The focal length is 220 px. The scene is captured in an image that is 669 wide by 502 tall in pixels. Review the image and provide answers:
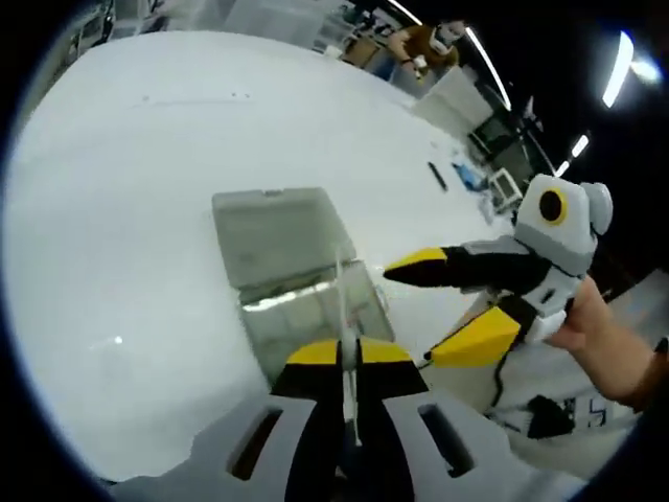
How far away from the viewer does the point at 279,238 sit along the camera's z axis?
271 millimetres

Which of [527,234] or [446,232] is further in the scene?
[446,232]

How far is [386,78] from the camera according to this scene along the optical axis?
114.5 cm

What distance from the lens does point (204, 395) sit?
15.5 cm

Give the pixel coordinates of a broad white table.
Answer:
(124,188)

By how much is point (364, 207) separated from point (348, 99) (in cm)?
44.7

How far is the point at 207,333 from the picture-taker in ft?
0.622

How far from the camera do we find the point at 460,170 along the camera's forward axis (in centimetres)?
90.5

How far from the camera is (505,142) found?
152.0 centimetres

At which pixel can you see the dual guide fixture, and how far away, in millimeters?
(313, 314), 268 millimeters

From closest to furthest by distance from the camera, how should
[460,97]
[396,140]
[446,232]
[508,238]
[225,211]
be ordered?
[508,238], [225,211], [446,232], [396,140], [460,97]

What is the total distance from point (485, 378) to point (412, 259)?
2587 millimetres

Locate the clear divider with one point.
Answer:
(341, 303)

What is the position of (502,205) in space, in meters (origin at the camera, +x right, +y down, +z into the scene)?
(0.877, -0.208, 0.994)

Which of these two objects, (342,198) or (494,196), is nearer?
(342,198)

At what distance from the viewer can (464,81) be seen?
2.623 feet

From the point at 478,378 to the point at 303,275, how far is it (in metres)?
2.388

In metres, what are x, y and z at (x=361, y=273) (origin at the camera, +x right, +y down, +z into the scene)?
(0.022, 0.039, 0.284)

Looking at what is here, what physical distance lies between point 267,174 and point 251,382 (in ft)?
0.947

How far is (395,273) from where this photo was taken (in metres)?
0.173
